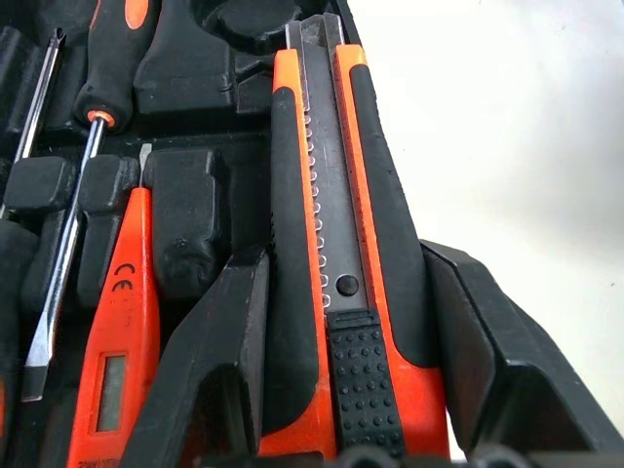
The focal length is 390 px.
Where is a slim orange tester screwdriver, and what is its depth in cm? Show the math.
Pixel: (122, 331)
Endpoints: (91, 324), (160, 338)
Apparent span = sqrt((160 - 91)^2 + (338 - 324)^2) = 70 px
Real span ≈ 1.6 cm
Depth = focal length * real span / apparent span = 390 * 1.6 / 70 = 8.9 cm
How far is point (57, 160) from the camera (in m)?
0.118
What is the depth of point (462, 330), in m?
0.070
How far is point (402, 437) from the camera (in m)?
0.072
